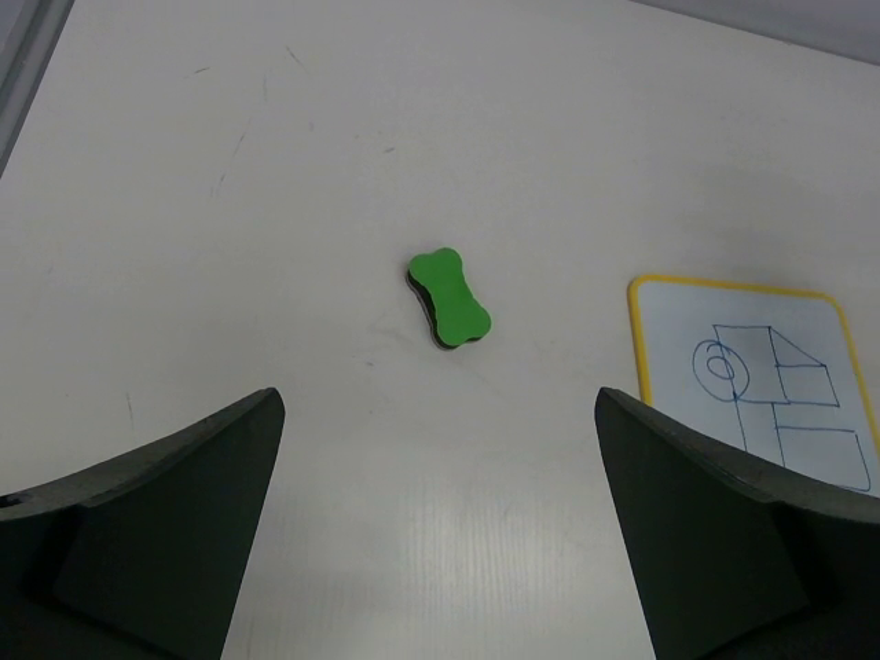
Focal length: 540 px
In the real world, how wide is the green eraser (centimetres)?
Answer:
roughly 3.5 centimetres
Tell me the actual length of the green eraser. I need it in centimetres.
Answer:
roughly 7.2 centimetres
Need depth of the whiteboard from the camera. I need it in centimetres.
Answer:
roughly 43.4 centimetres
